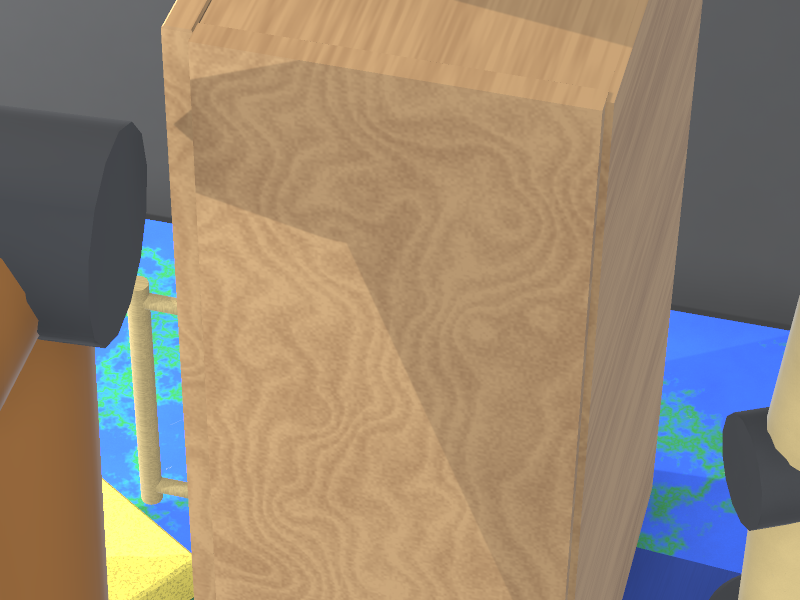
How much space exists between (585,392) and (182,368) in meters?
0.19

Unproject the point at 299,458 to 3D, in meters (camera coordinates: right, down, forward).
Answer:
(-0.047, 0.074, 1.281)

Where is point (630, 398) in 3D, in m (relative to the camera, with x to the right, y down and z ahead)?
(0.118, 0.050, 1.400)

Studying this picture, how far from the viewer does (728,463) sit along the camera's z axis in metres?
1.44

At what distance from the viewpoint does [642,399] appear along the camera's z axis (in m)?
1.47

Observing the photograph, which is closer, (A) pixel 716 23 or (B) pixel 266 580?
(B) pixel 266 580

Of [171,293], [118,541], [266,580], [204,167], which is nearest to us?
[204,167]

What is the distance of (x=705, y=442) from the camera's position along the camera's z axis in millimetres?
1666

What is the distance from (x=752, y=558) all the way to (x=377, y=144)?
426 millimetres

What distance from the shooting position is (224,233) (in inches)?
47.23

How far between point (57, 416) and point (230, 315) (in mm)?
102

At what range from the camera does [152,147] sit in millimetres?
1801

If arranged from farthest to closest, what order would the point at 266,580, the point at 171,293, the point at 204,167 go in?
the point at 171,293, the point at 266,580, the point at 204,167

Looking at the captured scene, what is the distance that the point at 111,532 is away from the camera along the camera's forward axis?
1.55m

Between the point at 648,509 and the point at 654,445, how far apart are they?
48 millimetres

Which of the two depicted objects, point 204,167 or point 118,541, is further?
point 118,541

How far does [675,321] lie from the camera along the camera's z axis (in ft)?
5.73

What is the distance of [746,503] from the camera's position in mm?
1423

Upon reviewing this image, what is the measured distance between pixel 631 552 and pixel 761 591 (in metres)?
0.12

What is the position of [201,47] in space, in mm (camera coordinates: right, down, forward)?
(-82, -105, 1134)

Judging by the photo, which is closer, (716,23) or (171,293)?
(716,23)

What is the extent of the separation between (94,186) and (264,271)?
0.440 ft

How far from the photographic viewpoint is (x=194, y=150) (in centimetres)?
117.3
